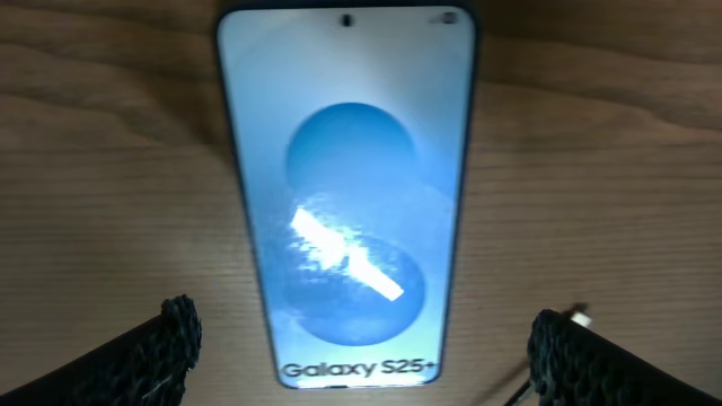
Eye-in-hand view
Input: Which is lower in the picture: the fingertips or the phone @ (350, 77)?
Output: the fingertips
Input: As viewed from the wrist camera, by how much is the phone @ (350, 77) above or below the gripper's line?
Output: up 2.3 inches
